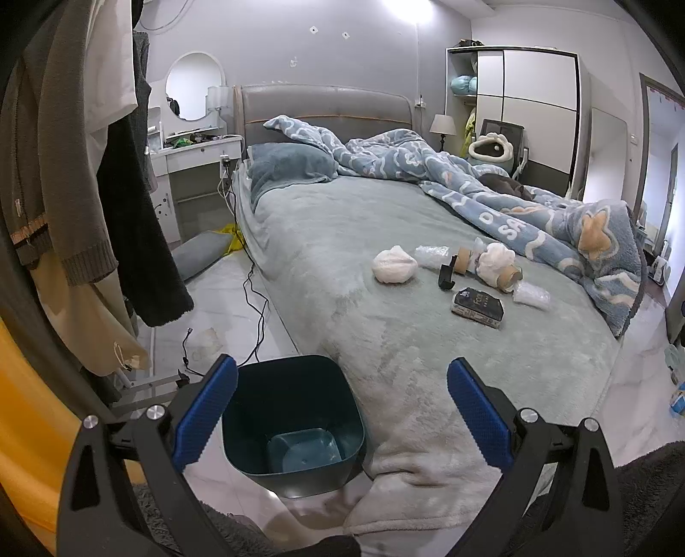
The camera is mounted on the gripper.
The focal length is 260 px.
Q: Check: the point at (303, 130) nearer than 100 inches to camera? True or false?
A: true
Q: The point at (244, 113) vs the point at (218, 91), which is nearer the lens?
A: point at (218, 91)
Q: Which one's nearer, the point at (501, 133) or the point at (288, 194)?
A: point at (288, 194)
Q: What is the distance between the camera and the point at (328, 378) (inches)? Just the number.
A: 19.0
Q: Measure the point at (303, 130) to the point at (328, 378), straight line. [inches] Just the number.
A: 51.2
Q: How far does the point at (415, 356) lie from the point of view of this shot (inches)? Just the number.
A: 11.8
